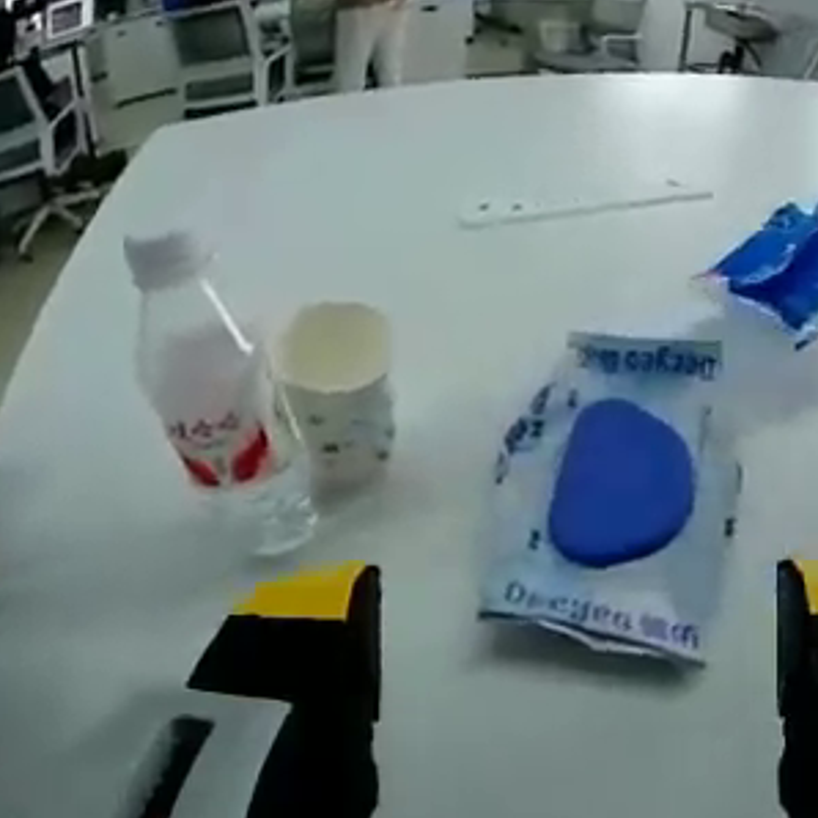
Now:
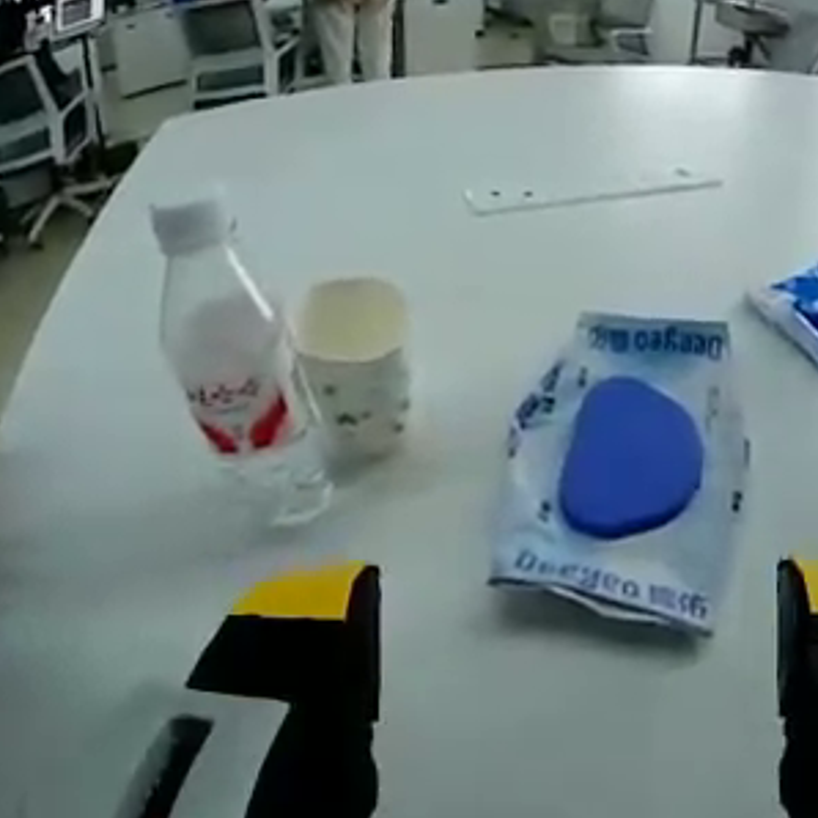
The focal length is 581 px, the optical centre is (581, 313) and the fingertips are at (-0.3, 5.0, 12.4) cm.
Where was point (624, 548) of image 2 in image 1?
[615, 578]
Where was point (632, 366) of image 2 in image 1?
[623, 387]
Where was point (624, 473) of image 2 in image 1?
[615, 499]
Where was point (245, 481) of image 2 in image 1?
[228, 511]
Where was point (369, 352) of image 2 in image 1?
[352, 382]
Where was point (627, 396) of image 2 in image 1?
[618, 419]
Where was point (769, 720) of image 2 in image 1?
[768, 723]
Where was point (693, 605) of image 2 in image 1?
[685, 635]
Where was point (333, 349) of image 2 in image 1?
[316, 380]
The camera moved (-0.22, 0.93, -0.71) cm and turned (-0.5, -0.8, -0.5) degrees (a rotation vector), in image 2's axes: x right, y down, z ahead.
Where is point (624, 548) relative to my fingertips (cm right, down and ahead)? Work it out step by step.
Match in image 1: (615, 578)
Lens distortion: too large to triangulate
Estimated depth: about 25.9 cm
Right of the camera: about 2.1 cm
Down from the camera: about 11.1 cm
Offset = (right, down, depth) - fingertips = (2.1, 11.1, 25.9) - (-0.3, 5.0, 12.4) = (2.4, 6.1, 13.5) cm
Would the fingertips close on that exact spot? no
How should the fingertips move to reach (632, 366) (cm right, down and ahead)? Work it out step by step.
Match in image 1: (623, 387)
Lens distortion: small
Without the rotation = (623, 387) rotated by (0.5, 0.8, 0.5) degrees = (630, 382)
Shift in y = 382 - 366 = 16 px
Pixels from centre = 382 - 313 = 69 px
Depth = (focal length * move down - pixels from centre * move ahead) / shift = (581 * 0.93 - 69 * (-0.71)) / 16 = (540.33 - (-48.99)) / 16 = 589.32 / 16 = 36.8 cm
Right of the camera = (x - centre x) * depth / focal length = (632 - 581) * 36.8 / 581 = 3.2 cm
Down from the camera = (y - centre y) * depth / focal length = (366 - 313) * 36.8 / 581 = 3.4 cm
Offset = (right, down, depth) - fingertips = (3.2, 3.4, 36.8) - (-0.3, 5.0, 12.4) = (3.5, -1.6, 24.4) cm
Would the fingertips close on that exact spot? no
